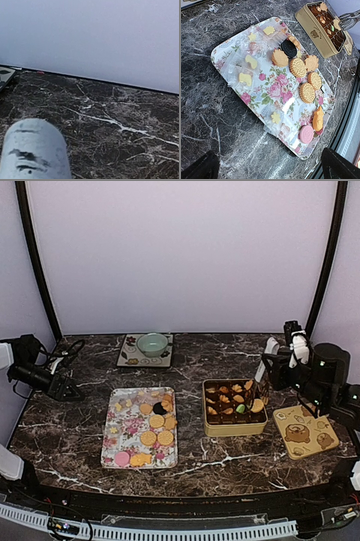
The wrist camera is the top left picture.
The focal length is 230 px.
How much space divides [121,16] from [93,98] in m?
0.20

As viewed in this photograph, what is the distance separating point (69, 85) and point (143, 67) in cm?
19.8

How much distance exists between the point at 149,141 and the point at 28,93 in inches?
12.09

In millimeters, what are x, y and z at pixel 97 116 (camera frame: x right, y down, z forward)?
(17, 59, 503)

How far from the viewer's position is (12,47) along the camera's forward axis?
2.068ft

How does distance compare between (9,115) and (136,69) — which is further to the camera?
(136,69)

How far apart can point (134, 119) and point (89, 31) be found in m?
0.24

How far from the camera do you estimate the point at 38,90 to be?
0.56m

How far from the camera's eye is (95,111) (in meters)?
0.52

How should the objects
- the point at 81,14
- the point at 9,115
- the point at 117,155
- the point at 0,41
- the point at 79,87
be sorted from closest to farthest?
1. the point at 117,155
2. the point at 9,115
3. the point at 81,14
4. the point at 79,87
5. the point at 0,41

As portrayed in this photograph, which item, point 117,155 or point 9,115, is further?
point 9,115

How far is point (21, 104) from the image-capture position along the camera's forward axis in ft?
1.69

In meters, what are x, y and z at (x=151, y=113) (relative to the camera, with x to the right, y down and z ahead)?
(0.145, 0.056, 0.521)

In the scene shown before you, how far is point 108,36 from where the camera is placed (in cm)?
55.8

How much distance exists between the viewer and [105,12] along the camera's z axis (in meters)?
0.52

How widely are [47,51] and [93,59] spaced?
131mm

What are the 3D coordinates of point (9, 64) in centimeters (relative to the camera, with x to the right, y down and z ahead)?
(-24.3, -7.7, 66.8)

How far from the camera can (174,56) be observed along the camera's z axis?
1.819 feet

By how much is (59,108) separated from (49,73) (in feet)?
0.47

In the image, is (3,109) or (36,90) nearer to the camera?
(3,109)

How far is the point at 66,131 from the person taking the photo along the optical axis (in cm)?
46.3

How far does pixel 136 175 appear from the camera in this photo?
0.39 metres

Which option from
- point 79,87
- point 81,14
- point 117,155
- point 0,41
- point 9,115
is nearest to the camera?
point 117,155
